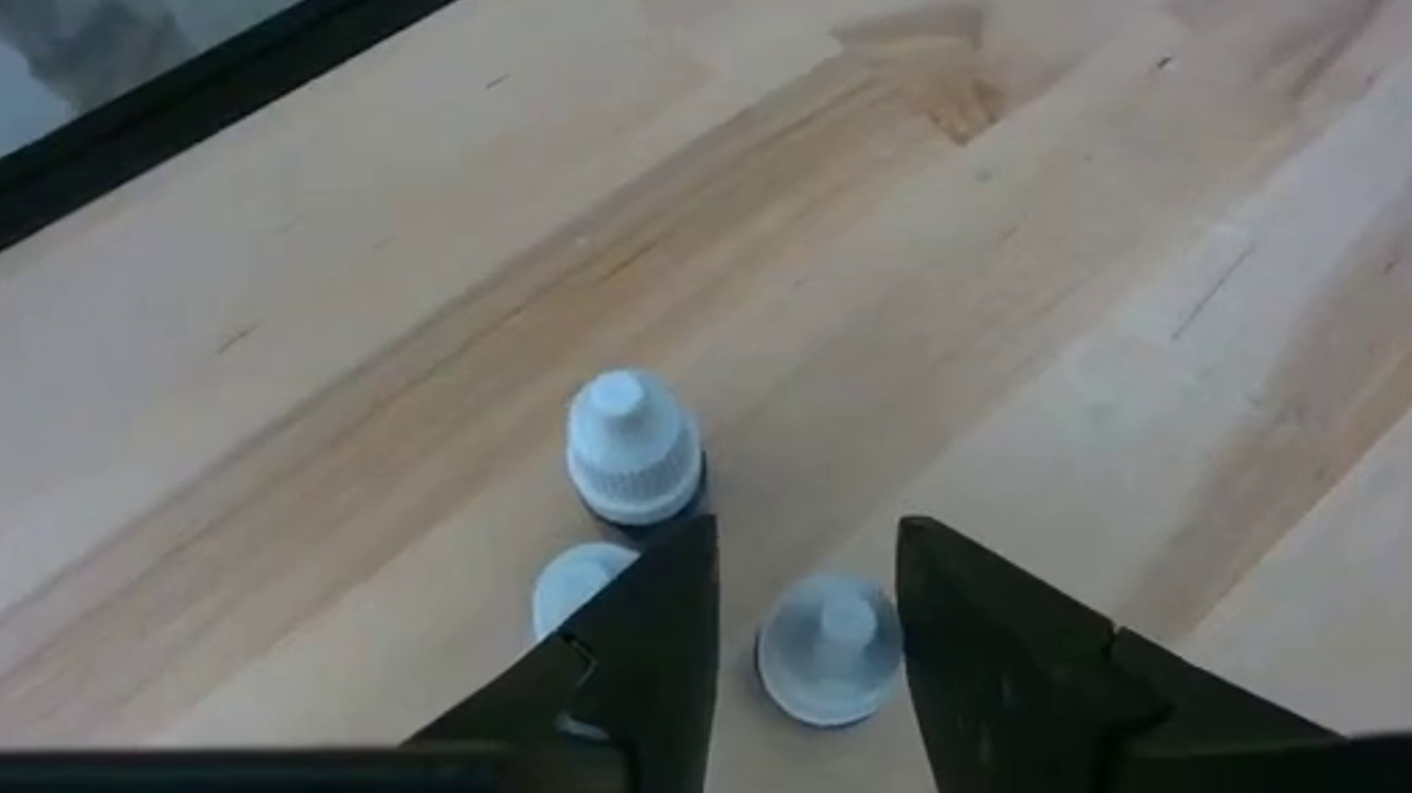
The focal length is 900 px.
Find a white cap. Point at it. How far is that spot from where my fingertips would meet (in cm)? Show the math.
Where the fingertips would meet: at (823, 568), depth: about 10.9 cm
White cap: at (630, 427), depth: about 10.5 cm
Ahead = object depth - fingertip depth = 10.5 - 10.9 = -0.4 cm
Right of the fingertips: about -2.3 cm
Down from the fingertips: about -1.7 cm
Total distance = sqrt(ahead^2 + right^2 + down^2) = sqrt((-0.4)^2 + (-2.3)^2 + (-1.7)^2) = 2.9 cm
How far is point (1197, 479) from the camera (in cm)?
14.9
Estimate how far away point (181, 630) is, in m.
0.138
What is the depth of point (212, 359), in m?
0.156
